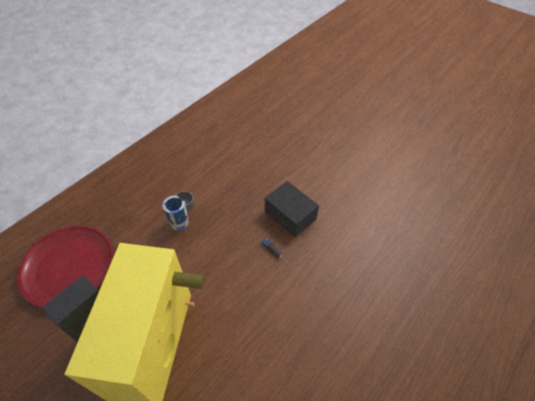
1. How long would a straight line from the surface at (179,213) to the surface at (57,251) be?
22.3 centimetres
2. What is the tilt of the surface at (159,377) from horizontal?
90 deg
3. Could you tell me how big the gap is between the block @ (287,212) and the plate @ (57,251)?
27.2 centimetres
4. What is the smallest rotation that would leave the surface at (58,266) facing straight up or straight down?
0 deg
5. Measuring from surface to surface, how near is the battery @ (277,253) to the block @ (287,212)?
4.1 centimetres
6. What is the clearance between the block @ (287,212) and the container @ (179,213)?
13.9 centimetres
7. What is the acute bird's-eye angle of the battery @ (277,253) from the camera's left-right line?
48 deg
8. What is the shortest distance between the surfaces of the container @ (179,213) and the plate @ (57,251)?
10.2 centimetres
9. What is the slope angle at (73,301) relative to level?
0 deg
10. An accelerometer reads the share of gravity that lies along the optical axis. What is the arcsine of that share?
53 deg
